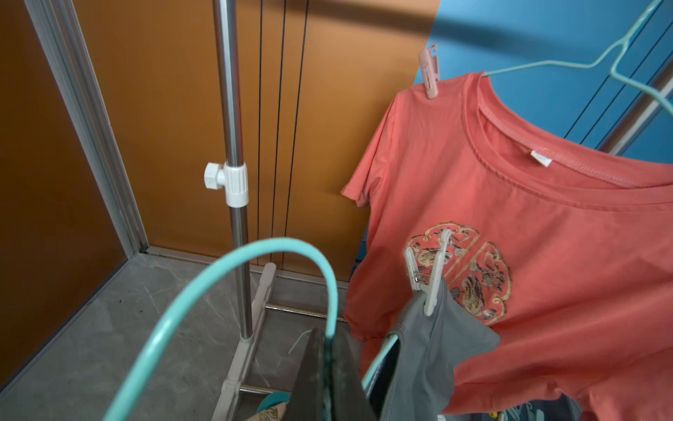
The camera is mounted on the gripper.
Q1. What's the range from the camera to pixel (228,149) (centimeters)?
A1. 26.1 centimeters

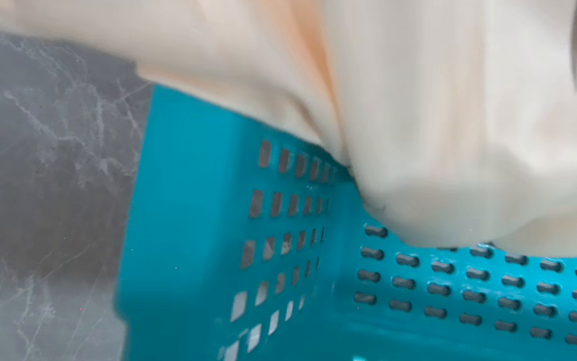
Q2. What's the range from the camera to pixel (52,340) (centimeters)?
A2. 18.6 centimeters

